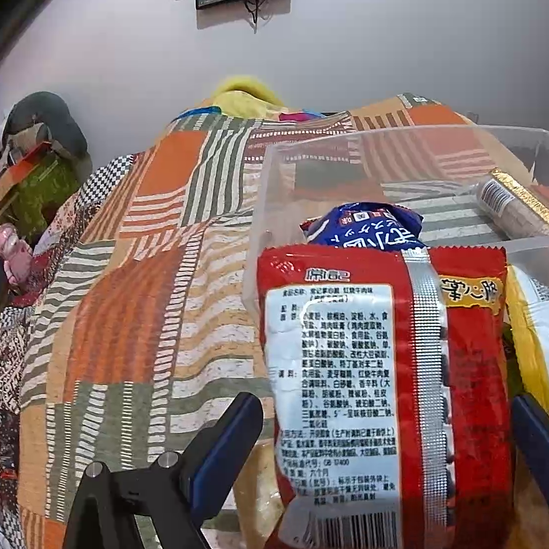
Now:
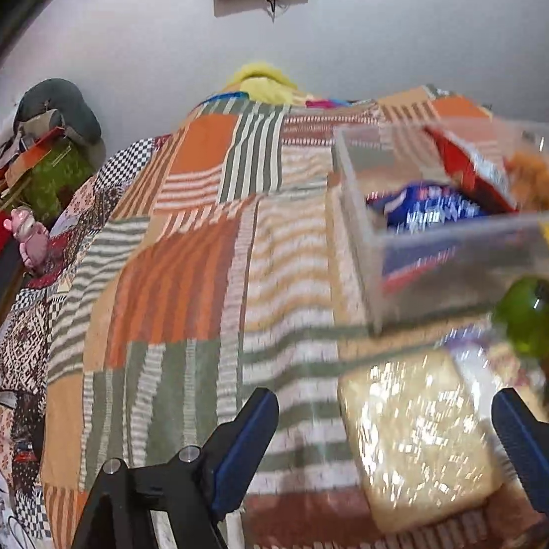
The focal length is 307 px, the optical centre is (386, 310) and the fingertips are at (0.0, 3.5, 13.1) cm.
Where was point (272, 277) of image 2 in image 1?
[203, 316]
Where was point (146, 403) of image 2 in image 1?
[88, 445]
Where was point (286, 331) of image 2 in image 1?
[207, 382]
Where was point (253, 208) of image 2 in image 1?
[200, 236]
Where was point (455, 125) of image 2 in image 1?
[430, 135]
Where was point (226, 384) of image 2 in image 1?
[156, 432]
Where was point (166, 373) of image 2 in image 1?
[106, 416]
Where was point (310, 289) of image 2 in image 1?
[233, 333]
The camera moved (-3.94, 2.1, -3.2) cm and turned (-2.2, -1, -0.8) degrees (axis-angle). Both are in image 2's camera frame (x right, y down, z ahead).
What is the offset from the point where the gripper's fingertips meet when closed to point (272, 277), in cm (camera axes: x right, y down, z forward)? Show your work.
Match in image 1: (203, 316)
Lens distortion: too large to triangulate
Depth by eye ~ 22.8 cm
Right of the camera ~ -8.9 cm
Down from the camera ~ -2.6 cm
From the fingertips = (right, down, depth) - fingertips = (-8.9, -2.6, 22.8) - (0.0, 3.5, 13.1) = (-8.9, -6.1, 9.7) cm
If I closed now, would that point be between the fingertips? no
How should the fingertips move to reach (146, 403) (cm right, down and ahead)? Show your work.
Match in image 1: (88, 445)
Lens distortion: too large to triangulate
Depth by eye ~ 15.8 cm
Right of the camera ~ -16.8 cm
Down from the camera ~ 6.5 cm
From the fingertips = (right, down, depth) - fingertips = (-16.8, 6.5, 15.8) - (0.0, 3.5, 13.1) = (-16.8, 3.0, 2.7) cm
If I closed now, would that point be between the fingertips? no
